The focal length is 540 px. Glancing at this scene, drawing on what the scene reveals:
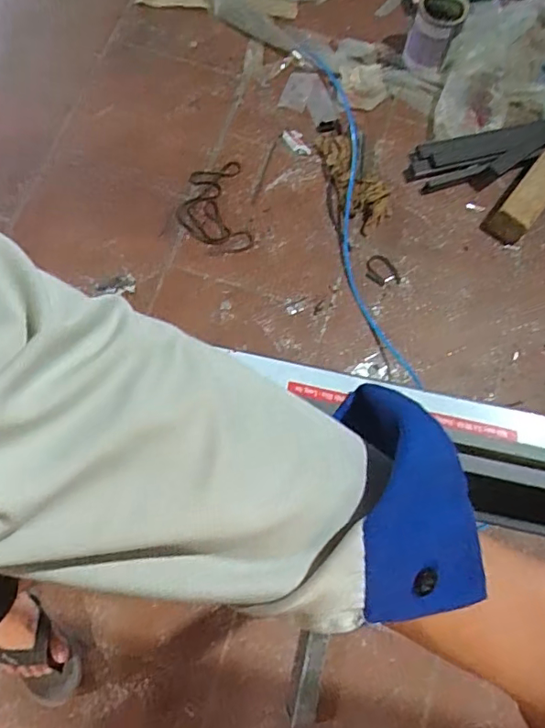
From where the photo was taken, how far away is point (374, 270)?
125.6 centimetres

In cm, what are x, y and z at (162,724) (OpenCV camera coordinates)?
(-21.1, 68.9, 103.1)

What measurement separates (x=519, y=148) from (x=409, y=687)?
1.202 meters

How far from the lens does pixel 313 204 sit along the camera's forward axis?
1.316 meters

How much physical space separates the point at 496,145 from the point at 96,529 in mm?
1382

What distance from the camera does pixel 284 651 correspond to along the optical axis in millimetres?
1060

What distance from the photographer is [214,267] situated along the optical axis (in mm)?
1315

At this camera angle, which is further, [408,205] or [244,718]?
[408,205]

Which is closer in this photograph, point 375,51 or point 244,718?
point 244,718

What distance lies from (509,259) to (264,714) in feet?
3.650

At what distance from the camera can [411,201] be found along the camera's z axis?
1.298m

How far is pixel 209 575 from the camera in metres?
0.212

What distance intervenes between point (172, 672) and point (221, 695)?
104mm

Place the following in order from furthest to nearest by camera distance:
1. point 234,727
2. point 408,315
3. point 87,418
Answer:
point 408,315, point 234,727, point 87,418

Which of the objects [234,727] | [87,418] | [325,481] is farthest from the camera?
[234,727]

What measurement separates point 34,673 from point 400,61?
1.573 m

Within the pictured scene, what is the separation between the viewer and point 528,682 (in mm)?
253

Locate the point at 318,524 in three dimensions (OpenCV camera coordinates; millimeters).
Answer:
(18, 64, 215)

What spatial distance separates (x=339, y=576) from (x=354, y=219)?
3.811 feet

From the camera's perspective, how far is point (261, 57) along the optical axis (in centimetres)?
134.7

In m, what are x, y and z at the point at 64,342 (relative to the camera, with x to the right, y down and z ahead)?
(-0.070, -0.007, 0.179)

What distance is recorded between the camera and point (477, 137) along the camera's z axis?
1.298 metres

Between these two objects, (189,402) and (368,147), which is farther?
(368,147)
